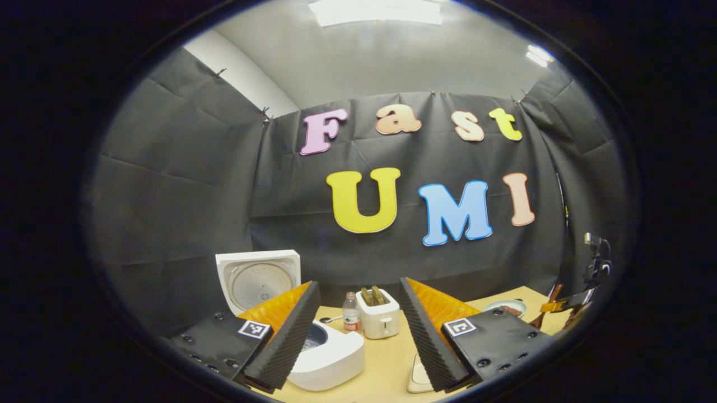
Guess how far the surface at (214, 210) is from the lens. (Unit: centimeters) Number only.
69
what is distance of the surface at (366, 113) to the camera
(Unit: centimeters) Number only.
97
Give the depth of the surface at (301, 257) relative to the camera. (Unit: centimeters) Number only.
84
